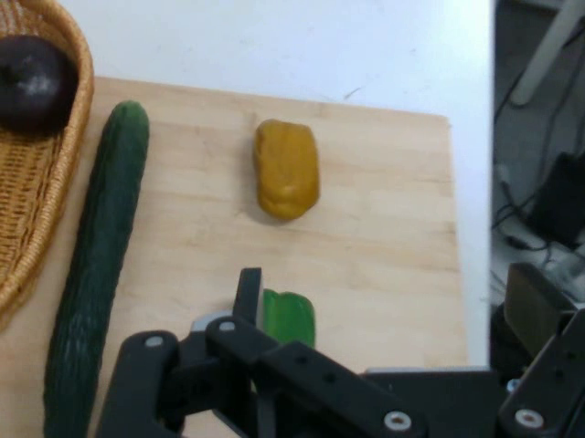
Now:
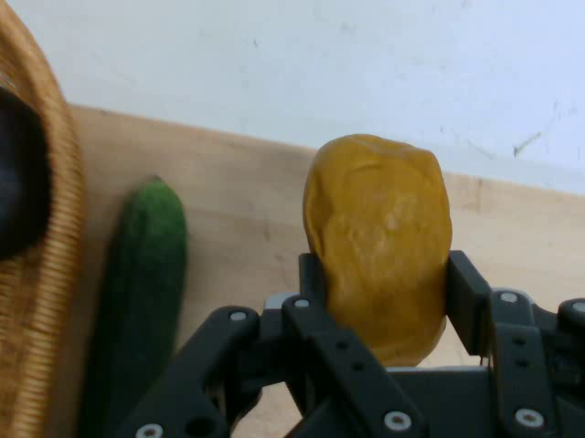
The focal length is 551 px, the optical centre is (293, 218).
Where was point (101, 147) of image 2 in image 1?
[99, 93]
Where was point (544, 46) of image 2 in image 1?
[357, 43]
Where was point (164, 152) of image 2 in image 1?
[136, 95]
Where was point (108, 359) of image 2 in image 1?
[106, 172]
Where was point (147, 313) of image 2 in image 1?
[127, 152]
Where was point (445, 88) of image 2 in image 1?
[301, 65]
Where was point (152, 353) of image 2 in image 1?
[130, 172]
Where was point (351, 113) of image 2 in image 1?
[247, 78]
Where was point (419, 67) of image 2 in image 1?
[285, 55]
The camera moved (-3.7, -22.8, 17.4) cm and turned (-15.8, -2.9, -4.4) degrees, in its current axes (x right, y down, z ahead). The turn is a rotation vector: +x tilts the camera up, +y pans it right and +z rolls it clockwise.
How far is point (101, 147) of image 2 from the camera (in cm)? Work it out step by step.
Match in image 1: (99, 93)
Lens distortion: small
Corrected for the turn = (99, 93) rotated by (15.8, 2.9, 4.4) degrees = (127, -94)
Disparity in y = -94 − 147 = -241 px
Pixels from centre = -94 − 218 = -312 px
Depth = (focal length × move down − pixels from centre × move ahead) ÷ disparity = (551 × (-22.8) − (-312) × 17.4) ÷ (-241) = (-12562.8 − (-5428.8)) ÷ (-241) = -7134 ÷ (-241) = 29.6 cm
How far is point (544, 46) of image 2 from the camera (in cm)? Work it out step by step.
Match in image 1: (357, 43)
Lens distortion: small
Corrected for the turn = (357, 43) rotated by (15.8, 2.9, 4.4) degrees = (418, -140)
Disparity in y = -140 − 46 = -186 px
Pixels from centre = -140 − 218 = -358 px
Depth = (focal length × move down − pixels from centre × move ahead) ÷ disparity = (551 × (-22.8) − (-358) × 17.4) ÷ (-186) = (-12562.8 − (-6229.2)) ÷ (-186) = -6333.6 ÷ (-186) = 34.1 cm
